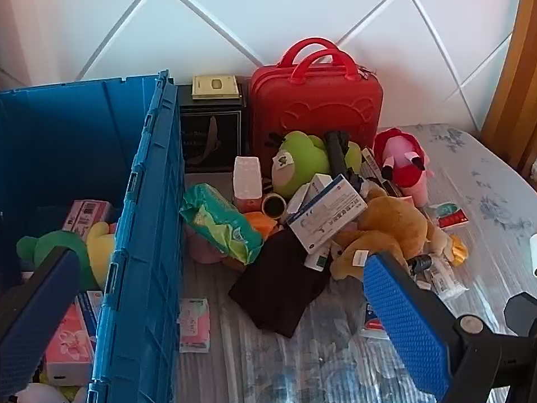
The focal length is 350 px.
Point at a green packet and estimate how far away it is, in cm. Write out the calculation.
Location: (205, 208)
Opposite edges: (185, 191), (255, 257)
Apparent size = √((255 - 185)² + (257 - 191)²) = 96 px
Actual size ≈ 14.9 cm
Distance from the camera = focal length × actual size / apparent size = 350 × 14.9 / 96 = 54.3 cm
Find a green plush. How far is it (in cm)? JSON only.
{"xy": [30, 249], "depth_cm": 45.0}
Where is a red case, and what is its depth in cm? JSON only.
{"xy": [311, 97], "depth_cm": 68.8}
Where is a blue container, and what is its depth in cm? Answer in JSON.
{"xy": [23, 150], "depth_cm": 65.2}
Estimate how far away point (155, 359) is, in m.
0.278
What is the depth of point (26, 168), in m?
0.676
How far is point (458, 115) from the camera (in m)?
0.977
